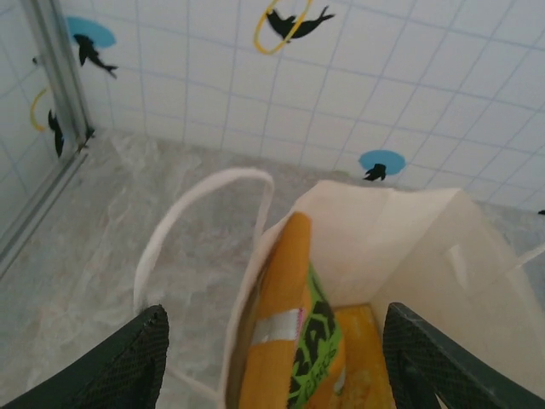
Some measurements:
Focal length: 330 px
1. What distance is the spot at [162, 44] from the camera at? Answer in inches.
19.9 inches.
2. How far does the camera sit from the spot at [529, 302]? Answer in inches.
7.9 inches.
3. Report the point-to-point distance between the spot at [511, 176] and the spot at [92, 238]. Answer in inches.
29.2 inches.
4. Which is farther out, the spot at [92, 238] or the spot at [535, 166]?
The spot at [535, 166].
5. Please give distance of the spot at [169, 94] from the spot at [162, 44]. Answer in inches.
3.3 inches.
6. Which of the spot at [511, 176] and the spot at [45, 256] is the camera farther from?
The spot at [511, 176].
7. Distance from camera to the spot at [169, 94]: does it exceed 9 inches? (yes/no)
Yes.
